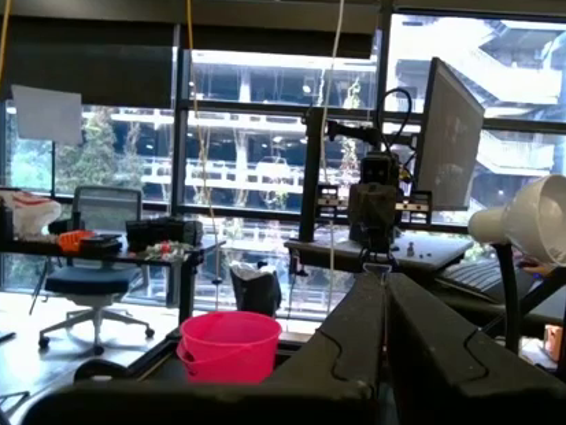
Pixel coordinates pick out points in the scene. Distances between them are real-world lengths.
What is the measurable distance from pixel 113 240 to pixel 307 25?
203.2 centimetres

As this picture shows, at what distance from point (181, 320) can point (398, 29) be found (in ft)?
8.374

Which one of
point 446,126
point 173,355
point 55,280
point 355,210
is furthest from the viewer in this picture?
point 55,280

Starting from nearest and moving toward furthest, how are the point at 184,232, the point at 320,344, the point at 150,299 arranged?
1. the point at 320,344
2. the point at 184,232
3. the point at 150,299

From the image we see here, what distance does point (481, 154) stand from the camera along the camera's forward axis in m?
3.242

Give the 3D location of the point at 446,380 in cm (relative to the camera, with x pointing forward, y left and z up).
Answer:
(5.9, -2.3, -2.3)

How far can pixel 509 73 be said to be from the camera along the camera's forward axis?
3177 mm

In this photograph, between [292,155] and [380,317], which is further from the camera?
[292,155]

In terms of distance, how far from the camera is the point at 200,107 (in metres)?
3.549

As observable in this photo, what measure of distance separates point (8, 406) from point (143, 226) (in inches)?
40.41

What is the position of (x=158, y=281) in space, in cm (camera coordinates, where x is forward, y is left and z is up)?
(342.0, 92.3, -52.1)

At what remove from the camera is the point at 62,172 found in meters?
3.679

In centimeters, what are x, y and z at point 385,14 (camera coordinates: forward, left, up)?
(322.2, -75.9, 145.6)

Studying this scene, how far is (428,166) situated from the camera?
3.551ft

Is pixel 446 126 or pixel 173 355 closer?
pixel 173 355

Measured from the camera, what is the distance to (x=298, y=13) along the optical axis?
3.204 m

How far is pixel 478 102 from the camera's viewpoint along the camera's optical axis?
1.390 metres

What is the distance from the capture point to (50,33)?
3.552 m

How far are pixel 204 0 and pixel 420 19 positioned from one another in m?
1.587

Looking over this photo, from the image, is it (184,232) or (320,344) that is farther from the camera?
(184,232)

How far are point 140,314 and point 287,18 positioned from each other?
2378mm

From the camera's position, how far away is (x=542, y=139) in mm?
3167

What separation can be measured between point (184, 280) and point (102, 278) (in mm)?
799
